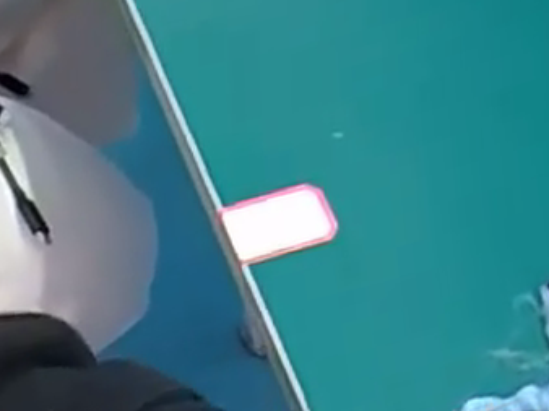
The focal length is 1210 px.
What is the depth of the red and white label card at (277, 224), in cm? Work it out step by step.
Edge pixels: (227, 238), (331, 207)
Actual size ~ 3.6 cm
Size in pixels = sqrt((331 - 227)**2 + (238 - 207)**2) = 109 px
Distance = focal length * actual size / size in pixels = 1210 * 3.6 / 109 = 40.0 cm
